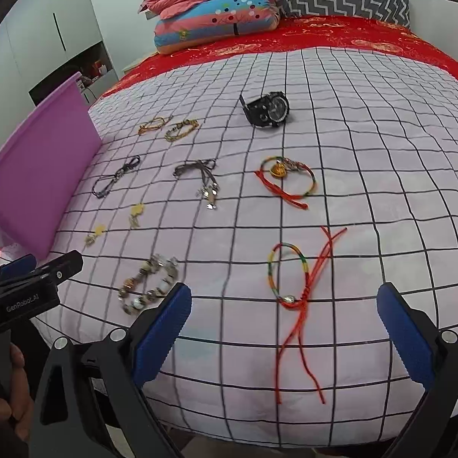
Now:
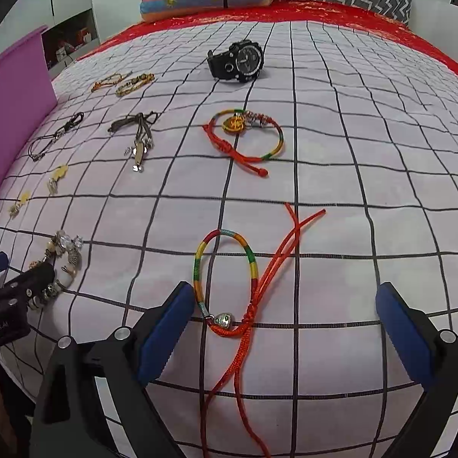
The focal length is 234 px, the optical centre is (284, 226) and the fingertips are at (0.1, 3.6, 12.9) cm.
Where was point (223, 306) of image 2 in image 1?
[288, 290]
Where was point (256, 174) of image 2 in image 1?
[299, 208]
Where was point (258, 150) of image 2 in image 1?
[298, 190]
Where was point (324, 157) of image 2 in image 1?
[344, 190]
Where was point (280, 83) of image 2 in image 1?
[305, 127]
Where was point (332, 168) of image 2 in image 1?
[350, 198]
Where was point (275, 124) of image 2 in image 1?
[308, 169]
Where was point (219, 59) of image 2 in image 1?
[255, 110]
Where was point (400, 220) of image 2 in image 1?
[398, 230]
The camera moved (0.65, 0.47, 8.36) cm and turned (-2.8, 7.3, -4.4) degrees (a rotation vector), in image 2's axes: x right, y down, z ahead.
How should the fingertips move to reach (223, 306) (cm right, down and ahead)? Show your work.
Same point in image 1: (288, 290)
Lens distortion: too large to triangulate
Estimated depth ≈ 11.3 cm
Right of the camera ≈ -3.1 cm
Down from the camera ≈ 4.1 cm
Offset = (right, down, depth) - fingertips = (-3.1, 4.1, 11.3) - (0.1, 3.6, 12.9) = (-3.2, 0.5, -1.6) cm
Between the fingers? maybe
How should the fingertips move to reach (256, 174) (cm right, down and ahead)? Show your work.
Same point in image 1: (299, 208)
Lens distortion: small
Without the rotation = (299, 208) rotated by (2.8, -7.3, 4.4) degrees = (271, 197)
Disparity in y = 197 - 174 = 23 px
Pixels from centre = 197 - 226 = -29 px
Depth = (focal length * move down - pixels from centre * move ahead) / disparity = (234 * 0.47 - (-29) * 8.36) / 23 = (109.98 - (-242.44)) / 23 = 352.42 / 23 = 15.3 cm
Right of the camera = (x - centre x) * depth / focal length = (256 - 284) * 15.3 / 234 = -1.8 cm
Down from the camera = (y - centre y) * depth / focal length = (174 - 226) * 15.3 / 234 = -3.4 cm
Offset = (right, down, depth) - fingertips = (-1.8, -3.4, 15.3) - (0.1, 3.6, 12.9) = (-1.9, -7.0, 2.4) cm
Between the fingers? no
